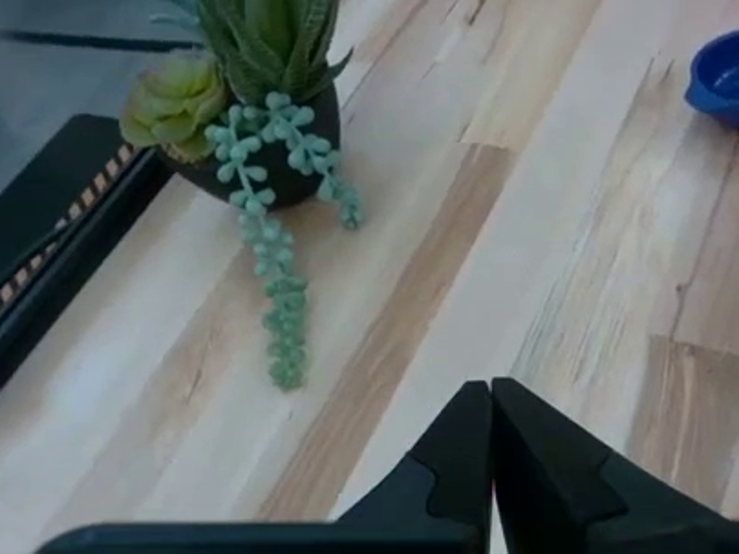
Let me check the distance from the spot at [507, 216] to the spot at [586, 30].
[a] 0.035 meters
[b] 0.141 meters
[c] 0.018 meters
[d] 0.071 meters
b
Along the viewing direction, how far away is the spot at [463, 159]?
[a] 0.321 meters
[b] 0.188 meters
a
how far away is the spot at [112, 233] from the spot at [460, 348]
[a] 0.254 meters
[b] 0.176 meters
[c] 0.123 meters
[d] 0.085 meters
a
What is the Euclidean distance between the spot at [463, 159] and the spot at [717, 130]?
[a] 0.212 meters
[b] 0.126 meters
b
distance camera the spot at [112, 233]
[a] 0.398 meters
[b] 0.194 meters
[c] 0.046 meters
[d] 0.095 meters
a
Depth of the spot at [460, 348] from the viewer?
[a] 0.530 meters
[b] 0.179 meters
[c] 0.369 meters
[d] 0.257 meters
d
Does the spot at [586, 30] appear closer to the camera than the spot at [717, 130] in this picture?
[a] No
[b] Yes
a
